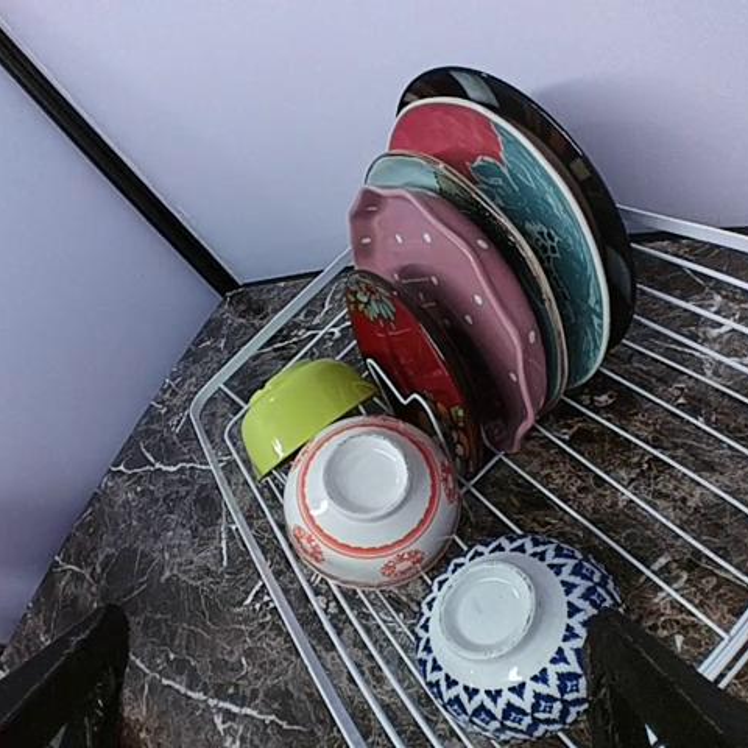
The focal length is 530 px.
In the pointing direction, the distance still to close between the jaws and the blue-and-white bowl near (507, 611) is 9.0 cm.
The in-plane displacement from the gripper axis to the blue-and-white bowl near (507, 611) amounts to 6.7 cm to the right and 10.4 cm down.
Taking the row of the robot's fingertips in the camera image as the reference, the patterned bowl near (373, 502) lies above it.
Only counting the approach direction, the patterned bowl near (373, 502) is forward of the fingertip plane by 16.1 cm.
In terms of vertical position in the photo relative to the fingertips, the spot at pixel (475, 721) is further down.
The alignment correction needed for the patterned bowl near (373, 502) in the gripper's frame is 0.8 cm to the right and 9.5 cm down.
